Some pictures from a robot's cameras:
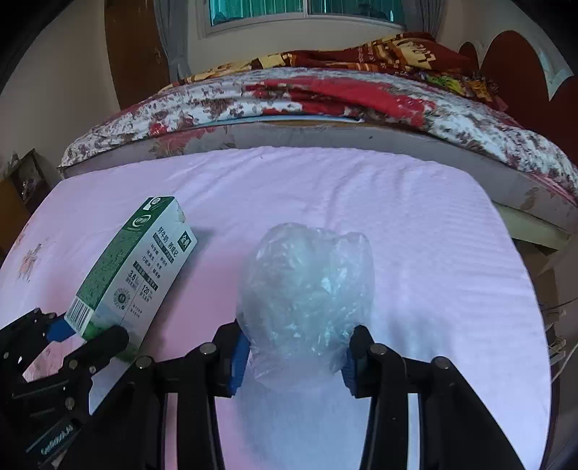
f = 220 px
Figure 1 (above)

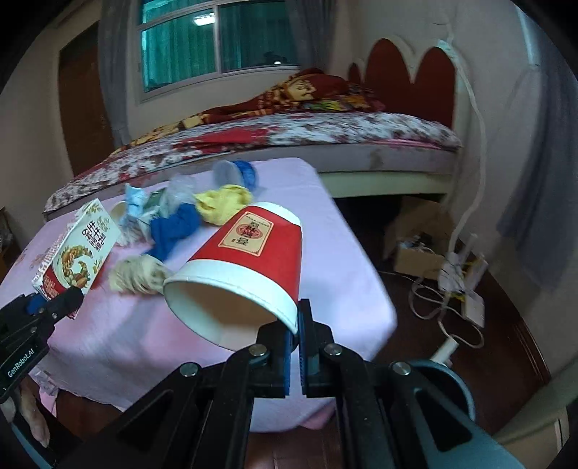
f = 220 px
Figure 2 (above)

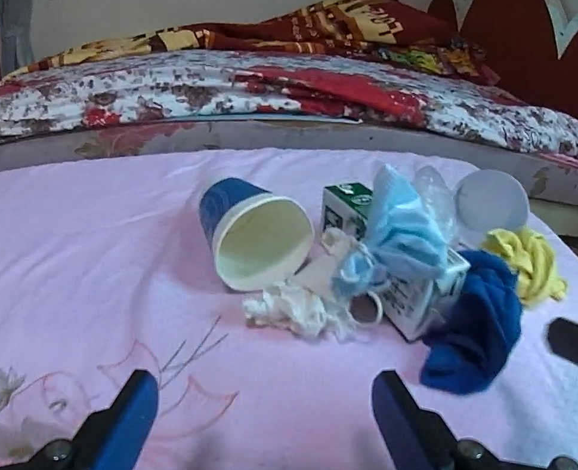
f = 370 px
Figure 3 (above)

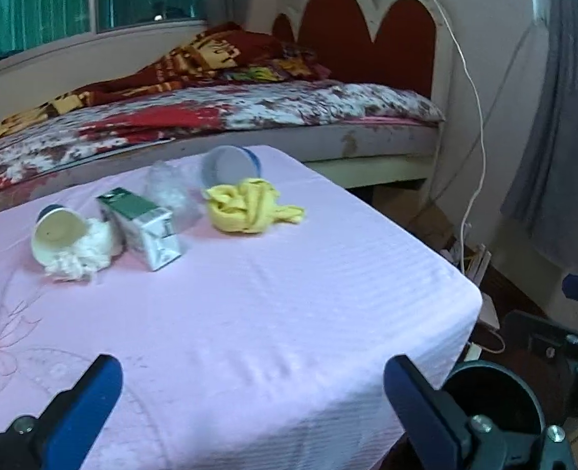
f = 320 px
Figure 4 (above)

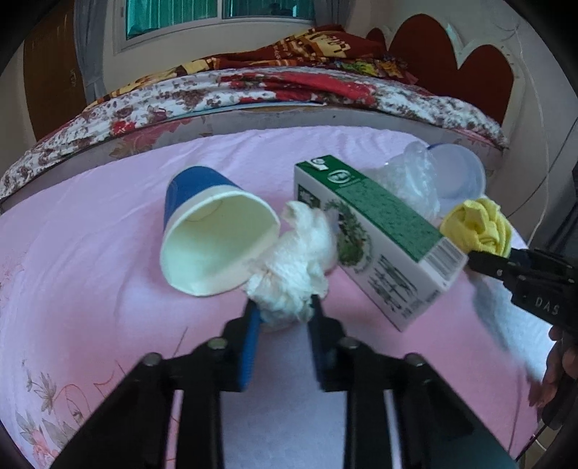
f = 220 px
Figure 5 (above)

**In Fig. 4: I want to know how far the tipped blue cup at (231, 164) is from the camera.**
40.7cm or so.

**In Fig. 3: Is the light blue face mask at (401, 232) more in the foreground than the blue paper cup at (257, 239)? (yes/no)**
Yes.

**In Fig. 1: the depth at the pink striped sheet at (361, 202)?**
Roughly 22.0cm from the viewpoint.

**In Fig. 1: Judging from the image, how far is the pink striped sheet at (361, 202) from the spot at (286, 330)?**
Somewhere around 17.4cm.

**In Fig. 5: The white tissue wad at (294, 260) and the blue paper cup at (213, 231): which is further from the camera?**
The blue paper cup is deeper.

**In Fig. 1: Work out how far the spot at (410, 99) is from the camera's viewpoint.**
29.0cm.

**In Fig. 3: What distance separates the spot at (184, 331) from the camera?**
It's 21.9cm away.

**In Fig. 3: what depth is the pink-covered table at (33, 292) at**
About 22.8cm.

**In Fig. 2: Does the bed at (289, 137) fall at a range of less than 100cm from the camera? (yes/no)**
Yes.

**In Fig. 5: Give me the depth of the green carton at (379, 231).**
Estimated at 11.0cm.

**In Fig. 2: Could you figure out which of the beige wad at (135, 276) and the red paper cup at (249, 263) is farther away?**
Probably the beige wad.

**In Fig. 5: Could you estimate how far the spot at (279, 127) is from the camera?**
Looks like 37.6cm.

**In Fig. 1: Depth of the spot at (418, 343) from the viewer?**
12.4cm from the camera.

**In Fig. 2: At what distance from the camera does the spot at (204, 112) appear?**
Estimated at 127.6cm.

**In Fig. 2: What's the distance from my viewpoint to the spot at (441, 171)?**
Somewhere near 73.3cm.

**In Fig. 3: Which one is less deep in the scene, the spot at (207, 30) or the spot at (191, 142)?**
the spot at (191, 142)

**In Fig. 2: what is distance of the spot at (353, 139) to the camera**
The camera is 63.8cm from the spot at (353, 139).

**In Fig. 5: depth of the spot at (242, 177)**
It's about 23.5cm away.

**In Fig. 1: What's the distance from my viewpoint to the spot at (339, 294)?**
Its depth is about 8.8cm.

